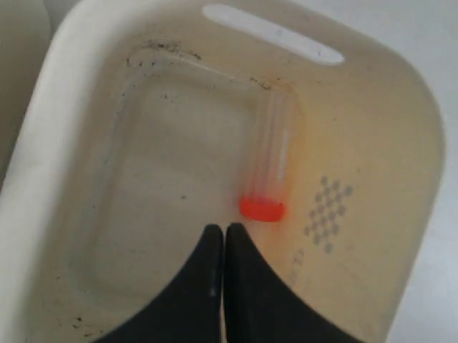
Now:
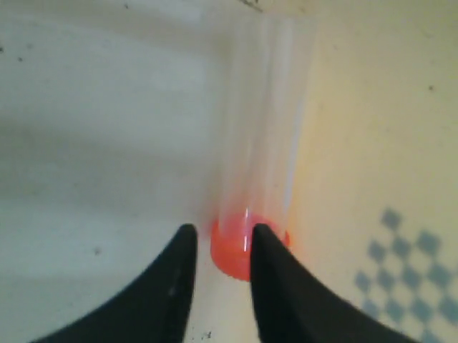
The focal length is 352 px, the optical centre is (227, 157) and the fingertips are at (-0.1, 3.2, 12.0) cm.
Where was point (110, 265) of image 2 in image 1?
[189, 206]
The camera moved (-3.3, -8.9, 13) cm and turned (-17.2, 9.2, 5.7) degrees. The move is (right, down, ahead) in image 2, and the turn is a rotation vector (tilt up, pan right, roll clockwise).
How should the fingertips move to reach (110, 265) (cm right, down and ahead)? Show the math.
In image 1: (189, 206)
Lens distortion: small
Without the rotation = (189, 206) rotated by (17.2, -9.2, -5.7) degrees = (130, 106)
Shift in y = 106 - 265 = -159 px
Pixels from centre = 106 - 157 = -51 px
Depth = (focal length * move down - pixels from centre * move ahead) / shift = (352 * (-8.9) - (-51) * 13) / (-159) = (-3132.8 - (-663)) / (-159) = -2469.8 / (-159) = 15.5 cm
Right of the camera = (x - centre x) * depth / focal length = (110 - 227) * 15.5 / 352 = -5.2 cm
Down from the camera = (y - centre y) * depth / focal length = (265 - 157) * 15.5 / 352 = 4.8 cm
From the fingertips = (right, down, depth) - fingertips = (-5.2, 4.8, 15.5) - (-0.1, 3.2, 12.0) = (-5.1, 1.6, 3.5) cm
Is that point where the fingertips would close? no
